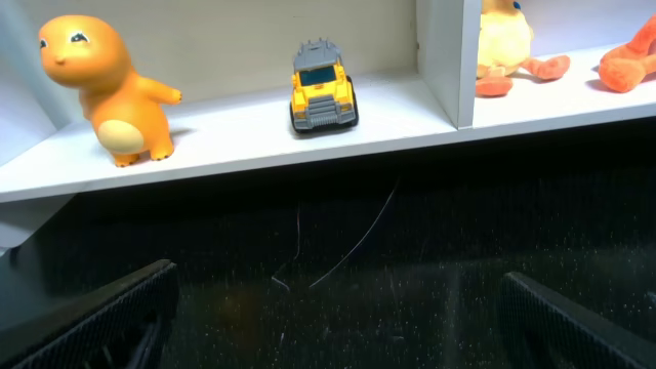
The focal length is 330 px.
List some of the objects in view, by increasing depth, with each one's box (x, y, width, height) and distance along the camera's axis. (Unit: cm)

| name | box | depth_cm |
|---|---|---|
| orange dinosaur figurine | [39, 15, 142, 152] | 27.0 |
| orange plush toy | [599, 15, 57, 77] | 28.0 |
| yellow toy truck | [290, 39, 69, 94] | 29.3 |

